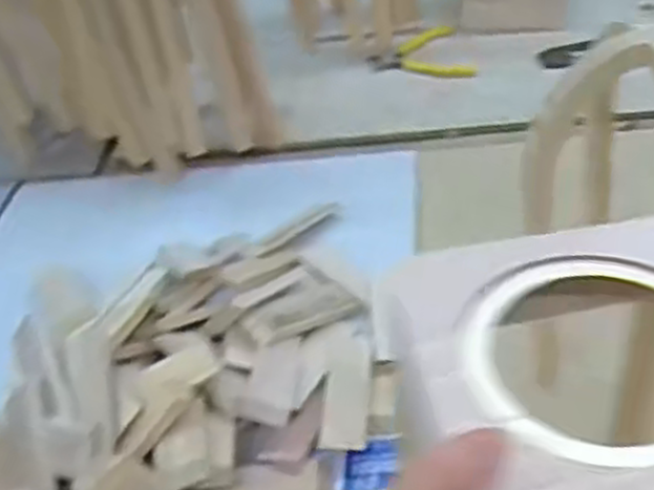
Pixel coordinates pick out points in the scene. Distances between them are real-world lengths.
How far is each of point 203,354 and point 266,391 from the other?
0.176 feet

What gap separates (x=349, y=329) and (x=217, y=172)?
317 millimetres

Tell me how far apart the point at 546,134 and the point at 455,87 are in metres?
0.495

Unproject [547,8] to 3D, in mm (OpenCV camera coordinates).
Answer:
(270, -292, 988)

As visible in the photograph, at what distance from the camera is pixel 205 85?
2.657 ft

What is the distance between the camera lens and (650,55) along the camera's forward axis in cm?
41.4

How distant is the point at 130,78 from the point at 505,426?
2.072ft

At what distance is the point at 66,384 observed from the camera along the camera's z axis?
1.831 ft

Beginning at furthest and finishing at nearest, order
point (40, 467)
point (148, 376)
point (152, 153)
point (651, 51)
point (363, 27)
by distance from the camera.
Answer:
point (363, 27)
point (152, 153)
point (148, 376)
point (40, 467)
point (651, 51)

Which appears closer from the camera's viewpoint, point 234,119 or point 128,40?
point 128,40

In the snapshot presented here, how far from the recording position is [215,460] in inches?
20.49

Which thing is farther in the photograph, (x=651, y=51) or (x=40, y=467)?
(x=40, y=467)

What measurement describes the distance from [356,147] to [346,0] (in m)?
0.187

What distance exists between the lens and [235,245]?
2.445 feet

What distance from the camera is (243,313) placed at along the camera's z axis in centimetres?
60.4

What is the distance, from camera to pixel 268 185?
88.7cm

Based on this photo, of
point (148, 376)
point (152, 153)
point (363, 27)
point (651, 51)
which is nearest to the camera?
point (651, 51)

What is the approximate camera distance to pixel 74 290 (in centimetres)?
78.2

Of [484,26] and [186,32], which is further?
[484,26]

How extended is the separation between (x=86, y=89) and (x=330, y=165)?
244 mm

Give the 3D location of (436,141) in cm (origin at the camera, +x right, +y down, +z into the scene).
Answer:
(11.4, -10.8, 85.2)

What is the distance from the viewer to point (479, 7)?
3.282ft

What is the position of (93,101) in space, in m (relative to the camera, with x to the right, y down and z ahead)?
(-0.220, -0.140, 0.865)
